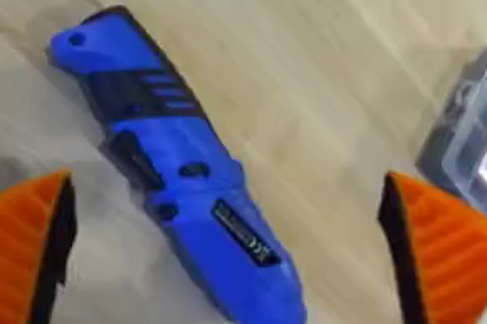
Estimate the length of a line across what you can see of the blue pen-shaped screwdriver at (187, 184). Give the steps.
Physical size: about 5.1 cm
Endpoints: (146, 212), (230, 156)
Size in the image = sqrt((230 - 146)^2 + (212 - 156)^2) = 101 px
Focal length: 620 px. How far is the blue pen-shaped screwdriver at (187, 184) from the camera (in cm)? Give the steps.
Depth = focal length * physical size / size in the image = 620 * 5.1 / 101 = 31.3 cm
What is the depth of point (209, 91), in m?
0.358
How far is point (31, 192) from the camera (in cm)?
16.4
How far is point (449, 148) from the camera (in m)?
0.438
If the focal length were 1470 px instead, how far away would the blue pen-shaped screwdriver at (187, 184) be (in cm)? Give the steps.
Depth = focal length * physical size / size in the image = 1470 * 5.1 / 101 = 74.2 cm
